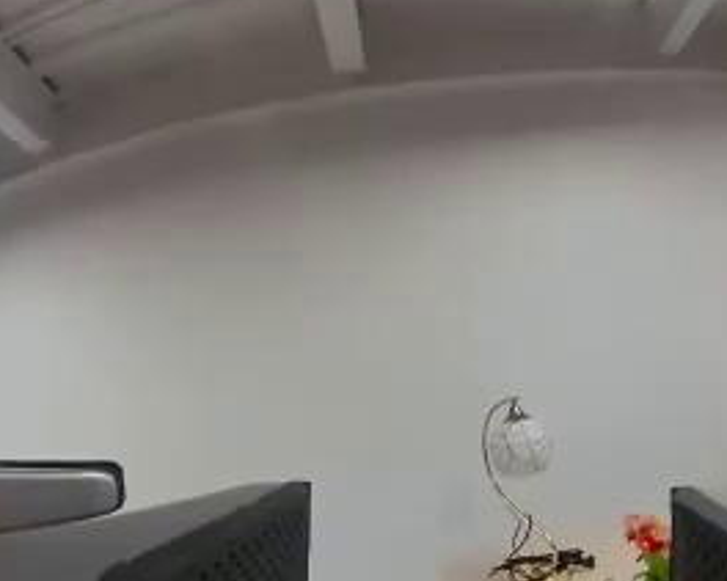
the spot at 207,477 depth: 1.57 m
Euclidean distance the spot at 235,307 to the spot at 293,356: 0.31 m
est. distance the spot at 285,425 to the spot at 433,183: 1.14 m
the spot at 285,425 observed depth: 1.58 m
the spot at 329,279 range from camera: 1.69 m
